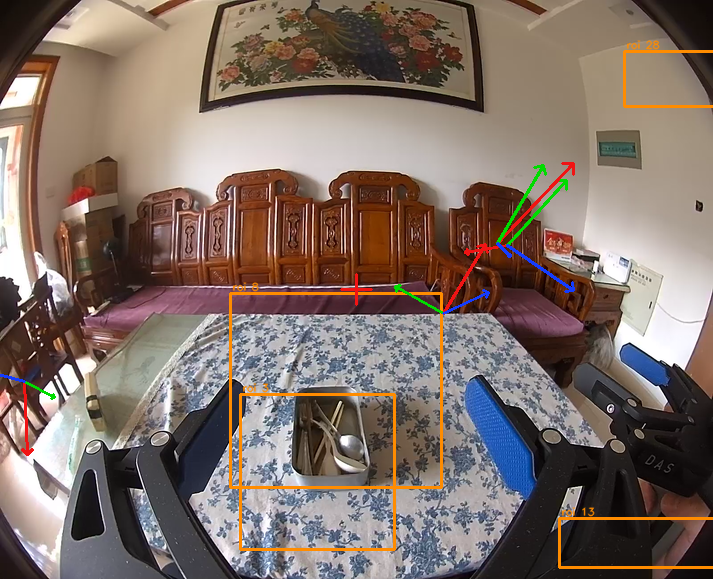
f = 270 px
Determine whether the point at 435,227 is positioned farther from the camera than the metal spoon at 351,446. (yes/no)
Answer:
yes
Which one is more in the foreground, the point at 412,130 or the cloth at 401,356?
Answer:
Comparing how far the point at 412,130 and the cloth at 401,356 are from the camera, the nearer is the cloth at 401,356.
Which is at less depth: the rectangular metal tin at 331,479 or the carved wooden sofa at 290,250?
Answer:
Measured from the camera, the closer of the rectangular metal tin at 331,479 and the carved wooden sofa at 290,250 is the rectangular metal tin.
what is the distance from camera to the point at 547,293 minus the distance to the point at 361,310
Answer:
The depth of the point at 547,293 minus the depth of the point at 361,310 comes out to 23 centimetres.
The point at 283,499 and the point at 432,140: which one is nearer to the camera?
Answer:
Checking the point at 283,499 against the point at 432,140, the one with less depth is the point at 283,499.
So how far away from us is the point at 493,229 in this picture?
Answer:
From the lens, the point at 493,229 is about 153 centimetres away.
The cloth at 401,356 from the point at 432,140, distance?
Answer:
From the cloth at 401,356 to the point at 432,140 it is 135 centimetres.
